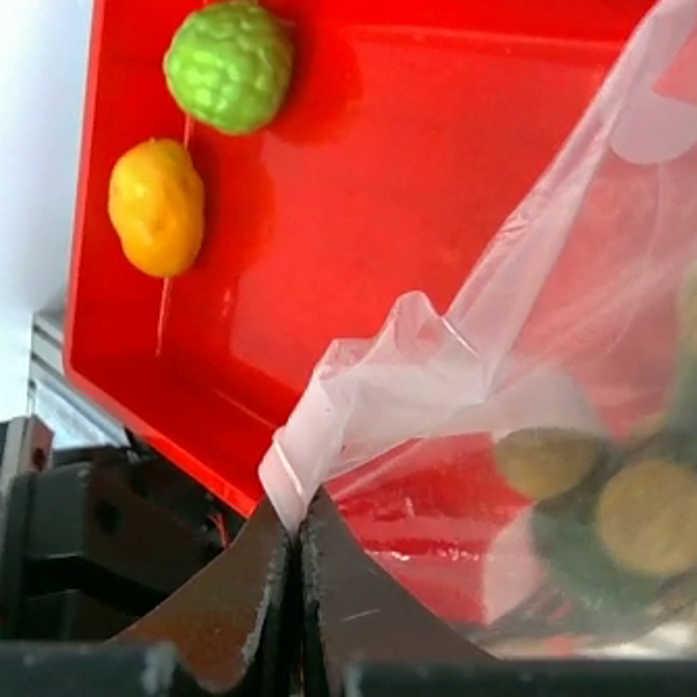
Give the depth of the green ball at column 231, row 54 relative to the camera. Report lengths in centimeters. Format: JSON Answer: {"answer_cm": 45.7}
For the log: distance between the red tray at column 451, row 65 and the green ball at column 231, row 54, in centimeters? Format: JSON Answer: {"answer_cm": 12.4}
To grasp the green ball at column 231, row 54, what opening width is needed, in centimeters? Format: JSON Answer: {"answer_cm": 6.9}
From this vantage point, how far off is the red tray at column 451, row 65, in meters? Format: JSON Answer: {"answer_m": 0.421}
